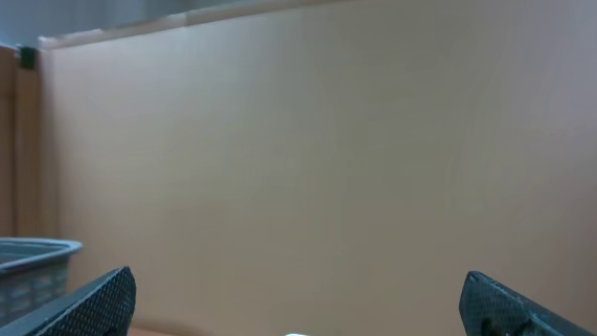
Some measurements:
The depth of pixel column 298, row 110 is 71 centimetres.
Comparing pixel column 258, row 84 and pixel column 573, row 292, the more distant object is pixel column 258, row 84.
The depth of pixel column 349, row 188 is 68 centimetres.
